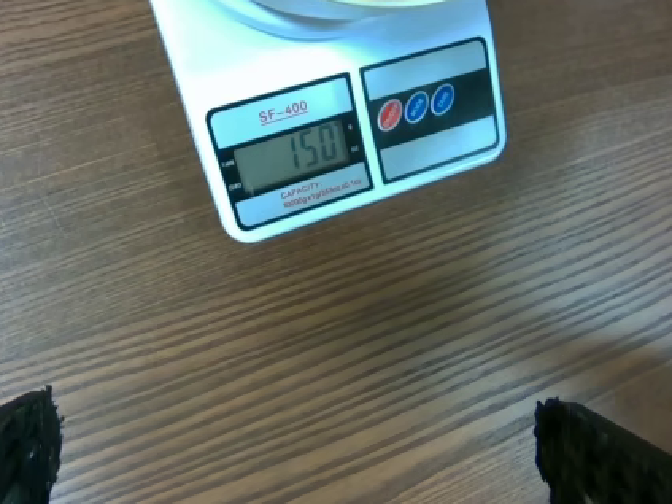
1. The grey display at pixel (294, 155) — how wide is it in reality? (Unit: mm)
Close to 21mm.
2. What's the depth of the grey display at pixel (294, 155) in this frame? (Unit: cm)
The depth is 23.3cm.
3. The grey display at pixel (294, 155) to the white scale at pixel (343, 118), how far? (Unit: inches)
~1.1in
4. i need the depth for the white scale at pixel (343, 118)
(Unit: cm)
Depth: 23.6cm.
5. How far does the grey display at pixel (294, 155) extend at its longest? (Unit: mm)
It comes to about 50mm.
